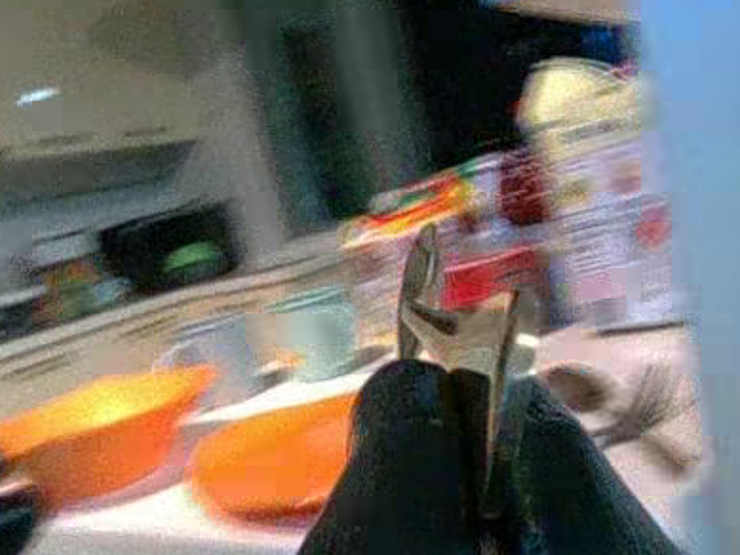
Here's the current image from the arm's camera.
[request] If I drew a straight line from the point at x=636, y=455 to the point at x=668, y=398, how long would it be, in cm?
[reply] 7.6
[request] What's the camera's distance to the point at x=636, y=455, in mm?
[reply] 324
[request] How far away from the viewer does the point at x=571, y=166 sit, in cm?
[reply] 57.7
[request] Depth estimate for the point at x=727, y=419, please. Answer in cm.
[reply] 23.0
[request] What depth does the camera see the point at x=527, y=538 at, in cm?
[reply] 6.2
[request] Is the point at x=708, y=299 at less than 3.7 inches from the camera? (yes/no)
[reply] no
